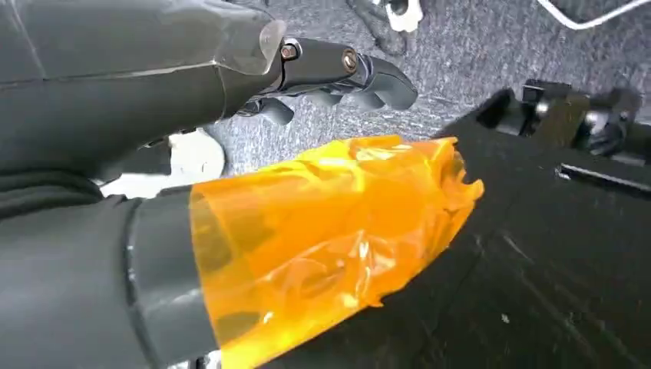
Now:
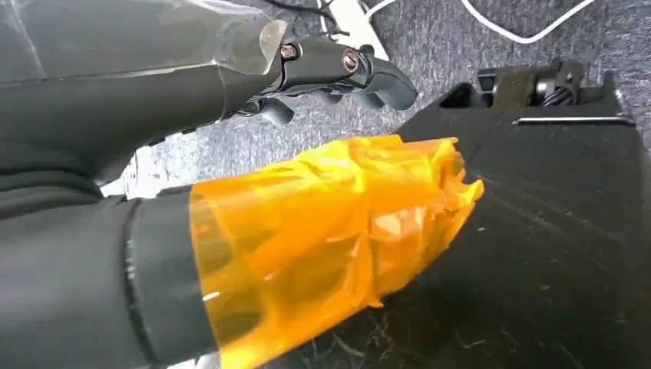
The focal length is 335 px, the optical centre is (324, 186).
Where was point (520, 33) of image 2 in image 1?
[572, 16]
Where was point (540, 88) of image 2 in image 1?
[590, 117]
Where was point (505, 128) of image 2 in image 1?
[548, 175]
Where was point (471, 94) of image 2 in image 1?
[510, 101]
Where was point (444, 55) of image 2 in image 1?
[481, 27]
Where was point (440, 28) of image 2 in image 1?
out of view
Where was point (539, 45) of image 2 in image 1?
[586, 35]
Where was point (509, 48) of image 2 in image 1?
[552, 32]
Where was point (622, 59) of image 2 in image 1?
out of view
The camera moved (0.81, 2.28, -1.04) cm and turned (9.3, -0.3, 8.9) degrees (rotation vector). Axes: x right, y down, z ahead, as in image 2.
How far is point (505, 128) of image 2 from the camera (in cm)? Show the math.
Same point in image 1: (548, 175)
Lens distortion: small
Without the rotation = (548, 175) rotated by (-9.3, 0.3, -8.9) degrees = (550, 194)
Shift in y = 194 − 128 = 66 px
Pixels from centre = 194 − 186 = 8 px
Depth = (focal length × move down − pixels from centre × move ahead) ÷ shift = (335 × 2.28 − 8 × (-1.04)) ÷ 66 = (763.8 − (-8.32)) ÷ 66 = 772.12 ÷ 66 = 11.7 cm
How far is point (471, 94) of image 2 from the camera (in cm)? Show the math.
Same point in image 1: (510, 101)
Lens distortion: small
Without the rotation = (510, 101) rotated by (-9.3, 0.3, -8.9) degrees = (495, 130)
Shift in y = 130 − 94 = 36 px
Pixels from centre = 130 − 186 = -56 px
Depth = (focal length × move down − pixels from centre × move ahead) ÷ shift = (335 × 2.28 − (-56) × (-1.04)) ÷ 36 = (763.8 − 58.24) ÷ 36 = 705.56 ÷ 36 = 19.6 cm
